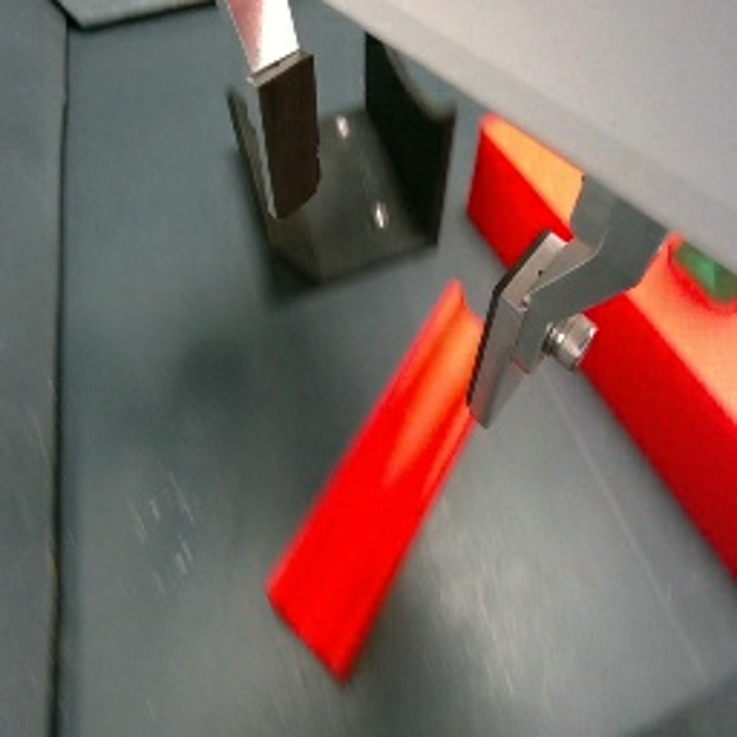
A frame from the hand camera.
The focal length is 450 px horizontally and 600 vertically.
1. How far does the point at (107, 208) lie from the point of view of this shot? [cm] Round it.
30 cm.
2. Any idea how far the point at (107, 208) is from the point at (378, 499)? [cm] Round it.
24 cm.
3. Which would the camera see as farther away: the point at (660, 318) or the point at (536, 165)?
The point at (536, 165).
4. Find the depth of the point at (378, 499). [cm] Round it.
20 cm.
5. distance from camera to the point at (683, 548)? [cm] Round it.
20 cm.
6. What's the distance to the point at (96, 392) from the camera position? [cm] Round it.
24 cm.
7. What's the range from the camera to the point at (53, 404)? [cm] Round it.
23 cm.
